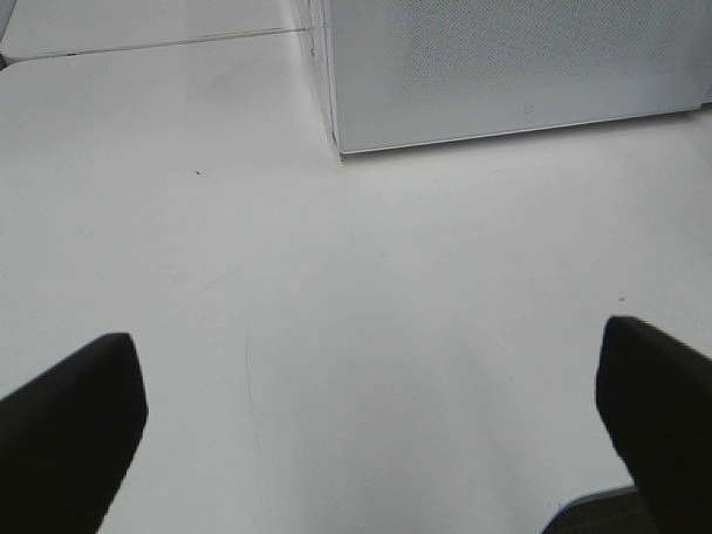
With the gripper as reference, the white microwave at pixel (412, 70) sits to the right.
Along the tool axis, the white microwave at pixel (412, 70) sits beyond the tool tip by 41 centimetres.
